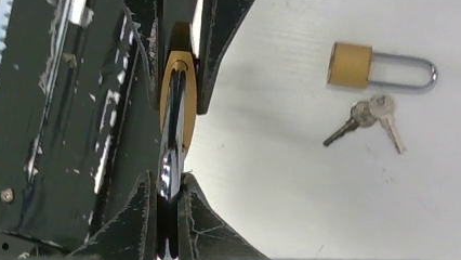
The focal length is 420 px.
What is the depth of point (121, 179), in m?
0.358
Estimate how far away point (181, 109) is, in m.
0.148
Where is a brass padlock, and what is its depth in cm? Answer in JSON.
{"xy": [352, 59], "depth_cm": 29.7}
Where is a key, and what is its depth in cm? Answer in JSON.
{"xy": [361, 118], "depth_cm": 30.5}
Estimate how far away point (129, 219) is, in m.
0.100
